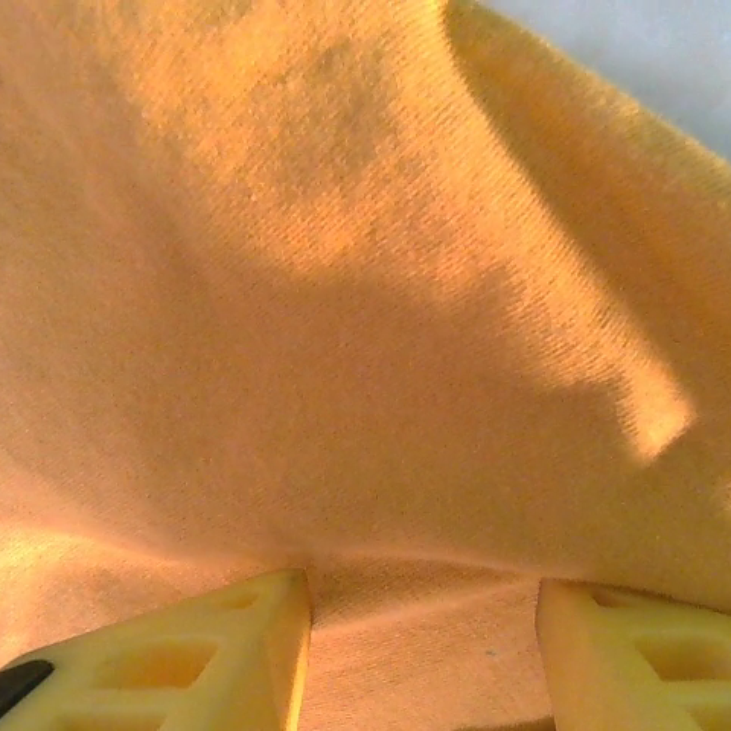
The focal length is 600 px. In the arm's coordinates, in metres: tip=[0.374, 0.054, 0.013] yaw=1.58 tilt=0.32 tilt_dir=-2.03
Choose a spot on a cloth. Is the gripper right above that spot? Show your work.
Cloth: at (396, 305)
Spot straight below the gripper: (429, 598)
Error right in the picture ≈ -0.004 m
Error up in the picture ≈ 0.046 m
Picture right, in the arm's axes = (cos(yaw), sin(yaw)) = (cos(1.58), sin(1.58)) = (-0.009, 1.000)
Picture up, in the arm's axes = (-sin(yaw), cos(yaw)) = (-1.000, -0.009)
Move = error right * picture right + error up * picture up = -0.004 * (-0.009, 1.000) + 0.046 * (-1.000, -0.009) = (-0.046, -0.004) m
New position = tip + move = (0.374, 0.054) + (-0.046, -0.004) = (0.328, 0.050) m
Distance to move = sqrt((-0.046)^2 + (-0.004)^2) = 0.046 m
Lined up (within 0.02 m)? 0.046 >= 0.02, so no
